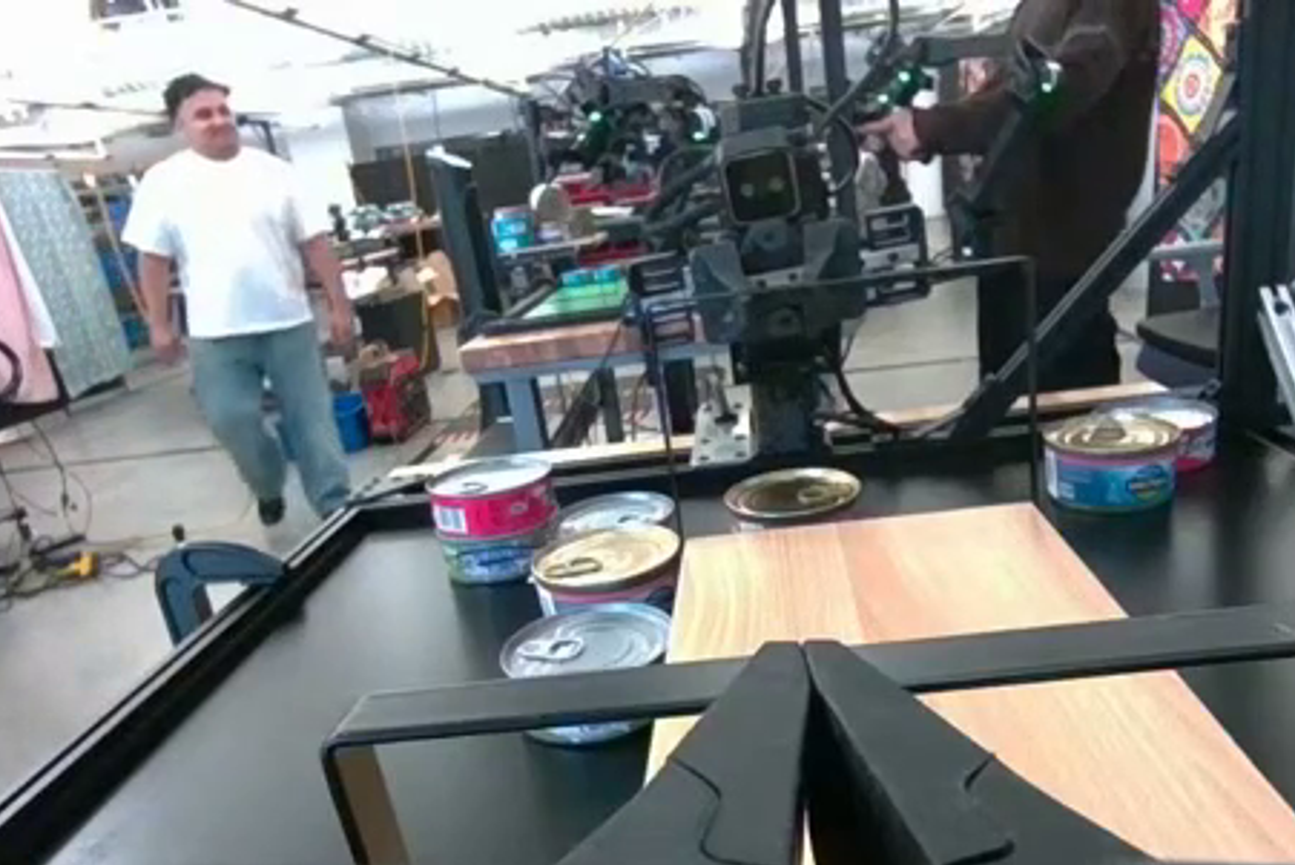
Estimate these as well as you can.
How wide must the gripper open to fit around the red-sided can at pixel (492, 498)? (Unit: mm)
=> 83
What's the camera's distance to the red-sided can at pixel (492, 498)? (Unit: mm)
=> 623
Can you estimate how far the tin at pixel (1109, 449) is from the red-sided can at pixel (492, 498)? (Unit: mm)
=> 411
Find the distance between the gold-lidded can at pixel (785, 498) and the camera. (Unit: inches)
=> 25.0
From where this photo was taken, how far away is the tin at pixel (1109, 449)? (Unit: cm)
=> 61.4
